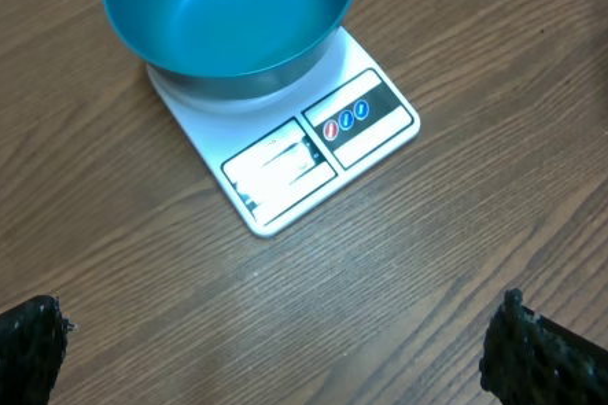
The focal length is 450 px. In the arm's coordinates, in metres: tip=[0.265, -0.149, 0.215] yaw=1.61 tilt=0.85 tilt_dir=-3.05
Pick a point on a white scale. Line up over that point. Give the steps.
White scale: pixel (287, 143)
Spot straight below the gripper: (298, 341)
Gap right in the image ~ -0.007 m
Gap up in the image ~ 0.136 m
Image right, in the arm's axes = (cos(yaw), sin(yaw)) = (cos(1.61), sin(1.61)) = (-0.039, 0.999)
Image up, in the arm's axes = (-sin(yaw), cos(yaw)) = (-0.999, -0.039)
Move = gap right * image right + gap up * image up = -0.007 * (-0.039, 0.999) + 0.136 * (-0.999, -0.039) = (-0.136, -0.012) m
New position = tip + move = (0.265, -0.149) + (-0.136, -0.012) = (0.129, -0.161) m
Length of the move = sqrt((-0.136)**2 + (-0.012)**2) = 0.137 m
Lined up before the move (within 0.02 m)? 0.137 >= 0.02, so no
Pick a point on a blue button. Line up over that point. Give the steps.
Blue button: pixel (360, 109)
Spot straight below the gripper: (298, 341)
Gap right in the image ~ 0.048 m
Gap up in the image ~ 0.163 m
Image right, in the arm's axes = (cos(yaw), sin(yaw)) = (cos(1.61), sin(1.61)) = (-0.039, 0.999)
Image up, in the arm's axes = (-sin(yaw), cos(yaw)) = (-0.999, -0.039)
Move = gap right * image right + gap up * image up = 0.048 * (-0.039, 0.999) + 0.163 * (-0.999, -0.039) = (-0.165, 0.042) m
New position = tip + move = (0.265, -0.149) + (-0.165, 0.042) = (0.100, -0.107) m
Length of the move = sqrt((-0.165)**2 + 0.042**2) = 0.170 m
Lined up before the move (within 0.02 m)? 0.170 >= 0.02, so no
